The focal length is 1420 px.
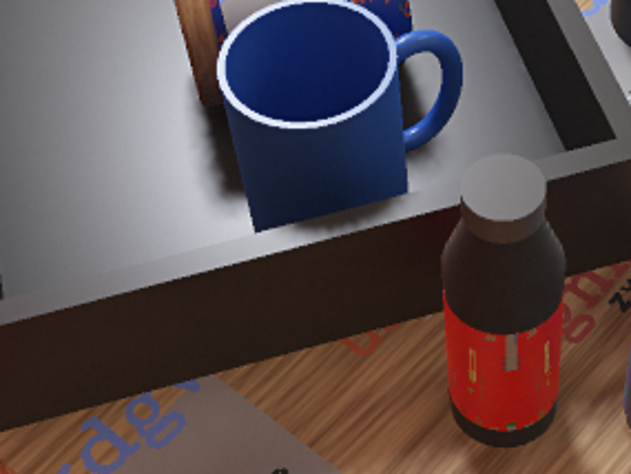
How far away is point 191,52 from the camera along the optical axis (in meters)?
0.67

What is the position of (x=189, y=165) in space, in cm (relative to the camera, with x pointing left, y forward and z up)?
(6.2, 70.4, 3.6)

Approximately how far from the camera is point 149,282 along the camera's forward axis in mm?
574

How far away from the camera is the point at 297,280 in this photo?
0.59 m

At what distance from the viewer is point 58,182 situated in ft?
2.32

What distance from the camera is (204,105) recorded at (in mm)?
699

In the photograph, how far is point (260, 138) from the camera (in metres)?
0.59

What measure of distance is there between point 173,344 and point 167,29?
221 mm

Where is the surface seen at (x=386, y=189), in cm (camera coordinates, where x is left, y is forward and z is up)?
(-3.1, 62.4, 2.1)

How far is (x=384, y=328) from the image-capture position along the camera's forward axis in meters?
0.64

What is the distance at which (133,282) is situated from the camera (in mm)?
575

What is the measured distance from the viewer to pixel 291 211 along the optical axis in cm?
61.9

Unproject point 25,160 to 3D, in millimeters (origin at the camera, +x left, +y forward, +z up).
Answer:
(145, 717, 38)
